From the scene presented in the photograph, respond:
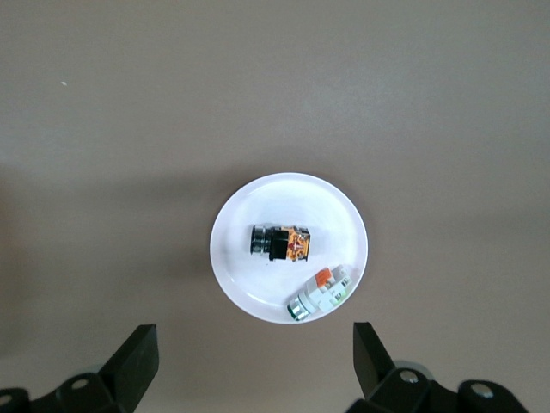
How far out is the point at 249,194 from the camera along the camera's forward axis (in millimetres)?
392

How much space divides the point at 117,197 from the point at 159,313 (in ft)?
0.52

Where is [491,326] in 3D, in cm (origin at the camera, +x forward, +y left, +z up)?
(42.5, -27.8, -15.3)

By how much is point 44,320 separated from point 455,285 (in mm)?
531

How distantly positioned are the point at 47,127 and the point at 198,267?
9.48 inches

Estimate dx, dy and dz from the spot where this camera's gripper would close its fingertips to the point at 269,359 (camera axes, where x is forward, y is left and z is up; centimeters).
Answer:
(27.4, -0.1, -14.0)

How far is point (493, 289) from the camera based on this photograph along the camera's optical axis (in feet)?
1.36

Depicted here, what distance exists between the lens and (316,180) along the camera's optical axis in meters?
0.38

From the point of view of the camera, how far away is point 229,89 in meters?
0.37

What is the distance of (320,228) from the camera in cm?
40.0

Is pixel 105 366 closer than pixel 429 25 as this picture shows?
Yes

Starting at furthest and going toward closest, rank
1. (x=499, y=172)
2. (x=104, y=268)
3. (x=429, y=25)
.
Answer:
1. (x=104, y=268)
2. (x=499, y=172)
3. (x=429, y=25)

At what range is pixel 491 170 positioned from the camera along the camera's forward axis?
0.39 meters

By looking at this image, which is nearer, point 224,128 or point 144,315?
point 224,128

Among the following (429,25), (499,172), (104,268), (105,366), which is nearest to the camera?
(105,366)

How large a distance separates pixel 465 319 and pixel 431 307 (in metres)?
0.05

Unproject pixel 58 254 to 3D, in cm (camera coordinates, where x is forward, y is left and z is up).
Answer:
(41.4, 27.5, -5.8)

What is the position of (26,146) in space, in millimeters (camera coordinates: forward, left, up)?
(389, 296, 72)

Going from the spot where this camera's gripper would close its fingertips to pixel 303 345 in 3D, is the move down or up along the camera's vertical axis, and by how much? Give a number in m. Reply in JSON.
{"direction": "down", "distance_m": 0.120}

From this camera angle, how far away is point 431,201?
395 mm

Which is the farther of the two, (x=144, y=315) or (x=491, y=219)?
(x=144, y=315)

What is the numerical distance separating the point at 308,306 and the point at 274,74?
26.8cm

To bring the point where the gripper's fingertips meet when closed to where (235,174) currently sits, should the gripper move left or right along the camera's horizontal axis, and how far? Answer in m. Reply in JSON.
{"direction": "left", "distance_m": 0.039}

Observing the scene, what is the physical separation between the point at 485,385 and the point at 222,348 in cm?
39.0

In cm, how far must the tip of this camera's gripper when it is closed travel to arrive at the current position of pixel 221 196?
25.2

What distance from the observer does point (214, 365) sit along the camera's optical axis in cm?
44.1

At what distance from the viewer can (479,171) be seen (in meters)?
0.39
